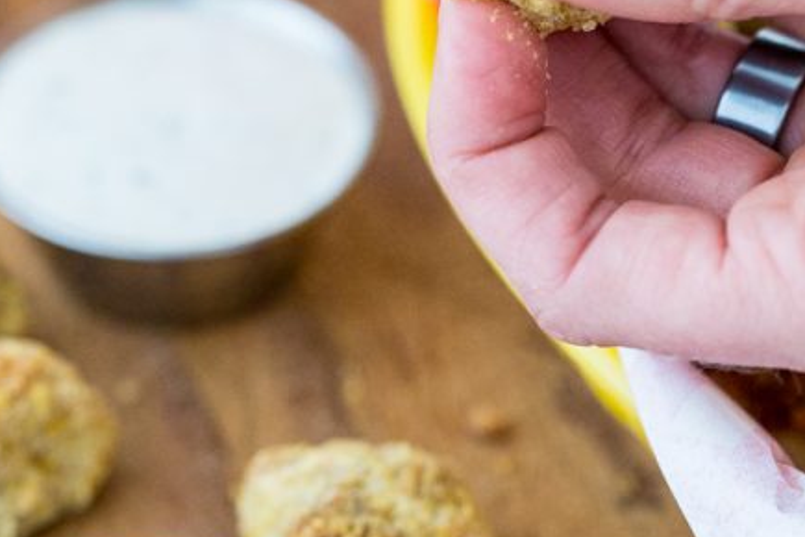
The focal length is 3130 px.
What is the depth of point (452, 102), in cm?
42.8
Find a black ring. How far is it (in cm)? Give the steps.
Location: (768, 84)
Edges: (735, 130), (800, 37)
Size in the image = sqrt((800 - 735)^2 + (130 - 37)^2) = 113 px
Actual size ≈ 1.6 cm
Depth = focal length * actual size / size in the image = 3130 * 1.6 / 113 = 44.3 cm
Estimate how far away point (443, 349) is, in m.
0.54
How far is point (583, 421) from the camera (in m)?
0.52
